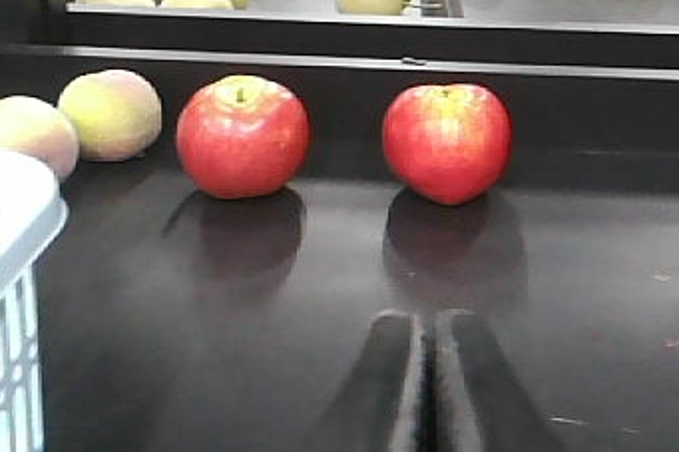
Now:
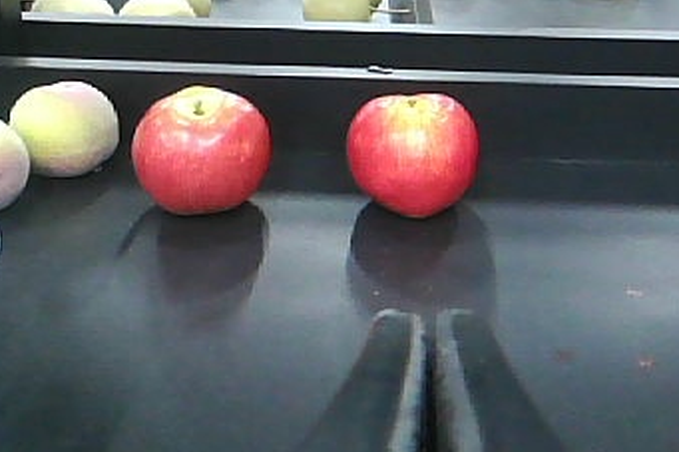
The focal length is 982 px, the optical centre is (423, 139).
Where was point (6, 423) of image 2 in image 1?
[63, 389]
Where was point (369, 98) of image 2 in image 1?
[404, 88]
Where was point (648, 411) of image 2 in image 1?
[675, 388]
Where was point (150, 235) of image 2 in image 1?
[193, 217]
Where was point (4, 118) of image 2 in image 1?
[54, 104]
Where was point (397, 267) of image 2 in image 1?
[431, 251]
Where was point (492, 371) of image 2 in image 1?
on the gripper
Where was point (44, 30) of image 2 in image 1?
[89, 21]
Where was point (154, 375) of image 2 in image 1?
[200, 347]
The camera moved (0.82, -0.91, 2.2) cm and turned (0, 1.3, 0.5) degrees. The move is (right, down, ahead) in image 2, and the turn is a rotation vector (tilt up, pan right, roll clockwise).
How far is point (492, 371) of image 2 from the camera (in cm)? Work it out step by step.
Match in image 1: it moves with the camera, so can't triangulate
Estimated depth ≈ 10.3 cm
